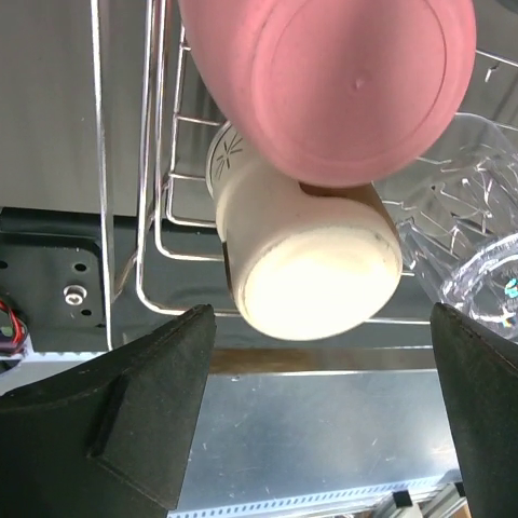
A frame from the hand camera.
Prompt: what's the forward distance to the cup located at (314, 253) from the fingertips along the gripper's axis
A rough figure will do.
Response: 11 mm

